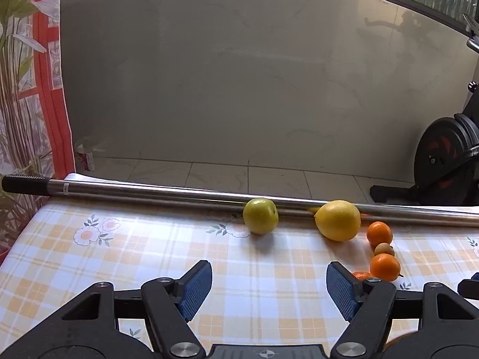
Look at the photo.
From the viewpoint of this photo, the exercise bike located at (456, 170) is 41.3 in away.
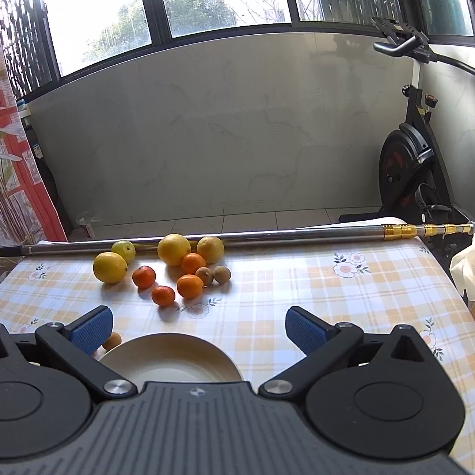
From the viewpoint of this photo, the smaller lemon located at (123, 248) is 19.6 in away.
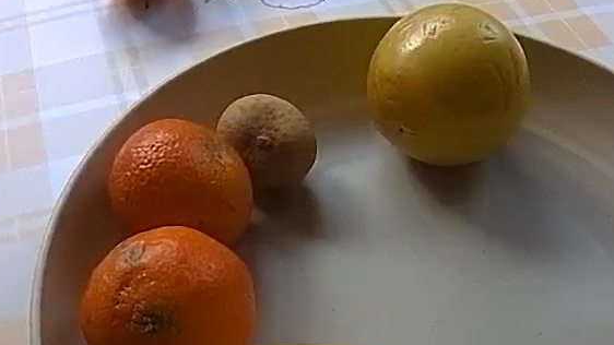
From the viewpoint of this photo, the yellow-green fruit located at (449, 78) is 8.5 in away.
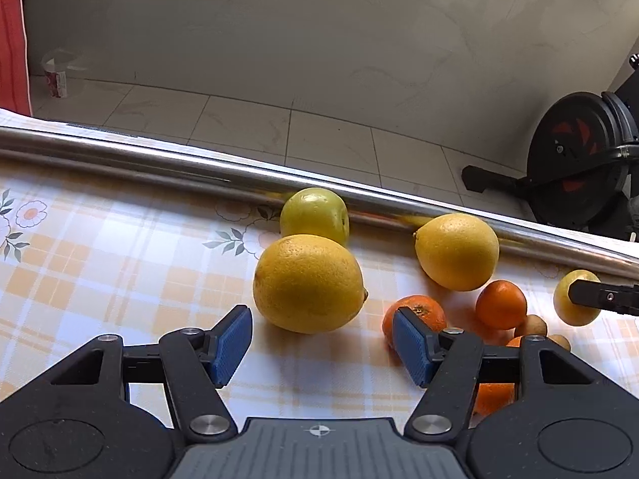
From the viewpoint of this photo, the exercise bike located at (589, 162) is 36.6 in away.
